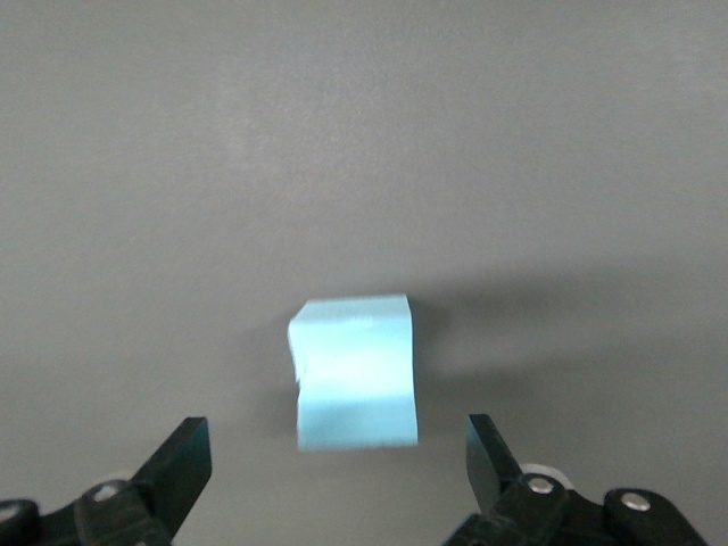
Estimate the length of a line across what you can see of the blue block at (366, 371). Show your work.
Real span ≈ 5.7 cm
Endpoints: (294, 376), (413, 369)
Span in the image = √((413 − 294)² + (376 − 369)²) = 119 px
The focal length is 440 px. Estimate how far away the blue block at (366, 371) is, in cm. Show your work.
Distance from the camera = focal length × real span / span in the image = 440 × 5.7 / 119 = 21.1 cm
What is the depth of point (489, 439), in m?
0.130
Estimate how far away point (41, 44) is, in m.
0.250
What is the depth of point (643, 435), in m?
0.266
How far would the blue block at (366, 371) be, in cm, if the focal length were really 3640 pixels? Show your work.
Distance from the camera = focal length × real span / span in the image = 3640 × 5.7 / 119 = 174.4 cm
